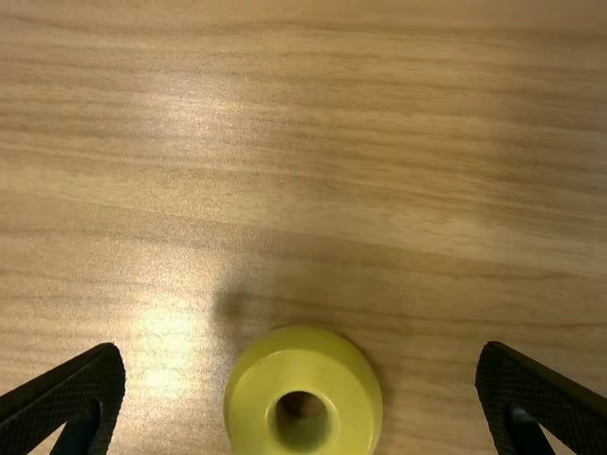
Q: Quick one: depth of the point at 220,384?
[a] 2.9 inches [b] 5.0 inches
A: b
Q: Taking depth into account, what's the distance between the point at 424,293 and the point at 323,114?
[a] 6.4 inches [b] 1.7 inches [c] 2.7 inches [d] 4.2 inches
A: c
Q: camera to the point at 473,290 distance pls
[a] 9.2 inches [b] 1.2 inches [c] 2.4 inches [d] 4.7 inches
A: d
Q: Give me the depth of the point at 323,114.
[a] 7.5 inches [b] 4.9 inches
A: b
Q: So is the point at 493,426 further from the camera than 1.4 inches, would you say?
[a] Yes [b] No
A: a
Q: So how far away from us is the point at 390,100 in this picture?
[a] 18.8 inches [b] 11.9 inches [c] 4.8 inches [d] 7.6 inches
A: c
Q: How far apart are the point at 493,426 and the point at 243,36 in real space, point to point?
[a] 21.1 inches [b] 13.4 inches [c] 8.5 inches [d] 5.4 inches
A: d
